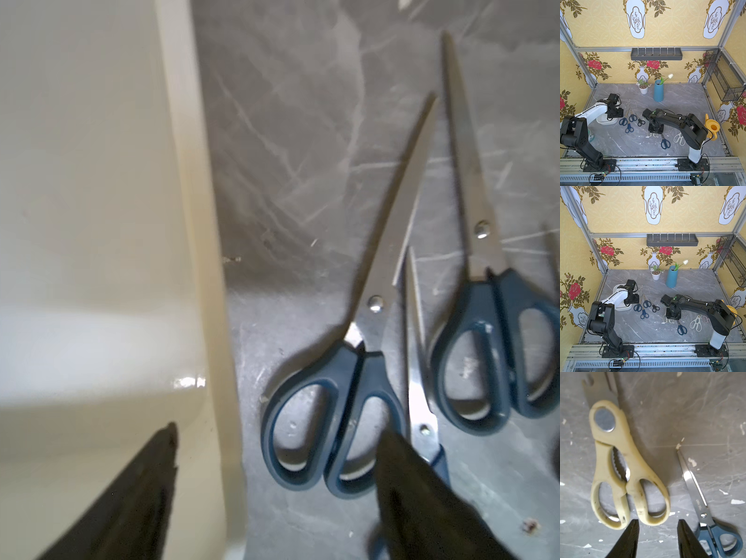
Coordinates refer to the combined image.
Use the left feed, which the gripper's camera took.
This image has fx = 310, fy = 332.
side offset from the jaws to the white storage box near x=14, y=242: Left by 4.1in.
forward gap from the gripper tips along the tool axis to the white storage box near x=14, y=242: 2.2in.
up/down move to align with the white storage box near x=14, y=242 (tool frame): Up by 1.6in.
